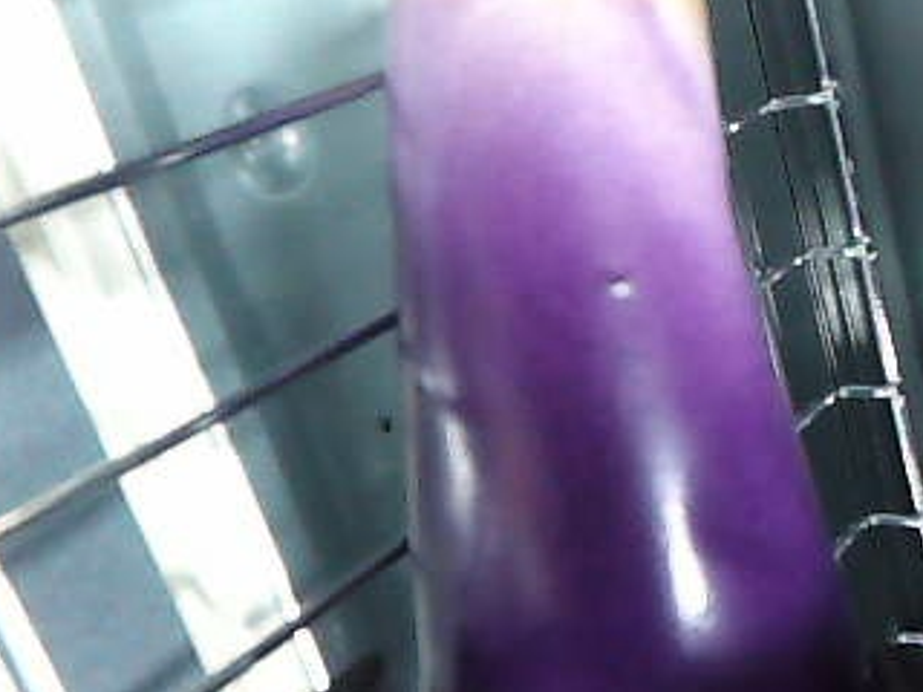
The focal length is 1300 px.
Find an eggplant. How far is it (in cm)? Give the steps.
Location: (607, 506)
Edges: (413, 460), (780, 385)
Size in the image = sqrt((780 - 413)^2 + (460 - 385)^2) = 375 px
Physical size: about 3.3 cm
Depth = focal length * physical size / size in the image = 1300 * 3.3 / 375 = 11.4 cm
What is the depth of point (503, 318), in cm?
10.7
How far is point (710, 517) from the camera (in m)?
0.108
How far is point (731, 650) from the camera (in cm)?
10.8
